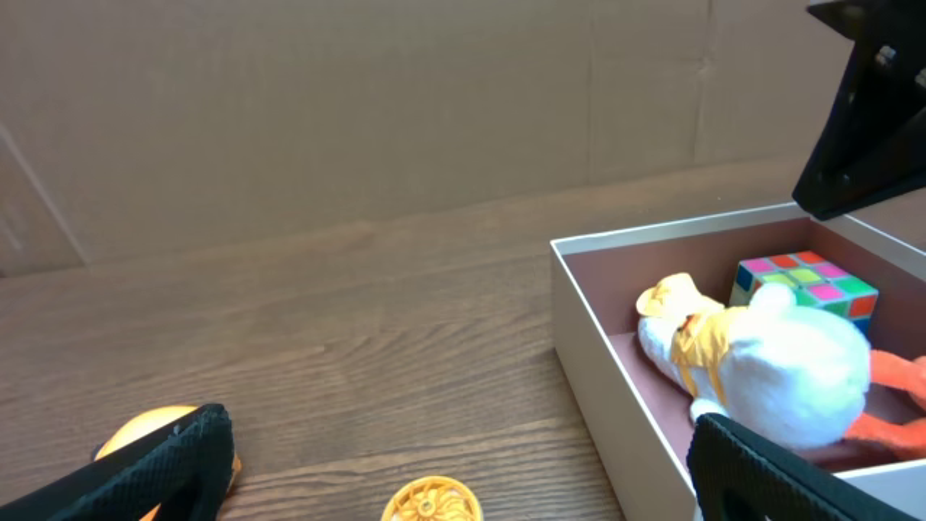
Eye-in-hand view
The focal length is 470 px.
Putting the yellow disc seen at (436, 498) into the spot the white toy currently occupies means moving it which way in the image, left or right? right
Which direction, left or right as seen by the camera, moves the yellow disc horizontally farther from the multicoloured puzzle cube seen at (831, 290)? left
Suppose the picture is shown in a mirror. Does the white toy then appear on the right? no
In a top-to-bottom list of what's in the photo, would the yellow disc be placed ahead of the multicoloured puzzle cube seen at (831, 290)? no
